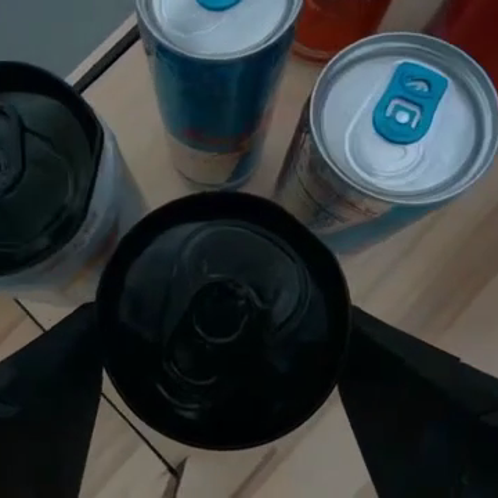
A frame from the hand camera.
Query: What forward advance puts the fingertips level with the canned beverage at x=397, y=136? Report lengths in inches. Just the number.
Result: 0.9
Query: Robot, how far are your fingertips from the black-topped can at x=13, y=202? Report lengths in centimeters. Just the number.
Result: 5.9
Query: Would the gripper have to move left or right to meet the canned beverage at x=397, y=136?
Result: right
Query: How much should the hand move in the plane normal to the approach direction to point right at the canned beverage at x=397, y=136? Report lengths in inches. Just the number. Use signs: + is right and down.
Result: (1.8, -1.7)
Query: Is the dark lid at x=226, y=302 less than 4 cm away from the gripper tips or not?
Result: yes
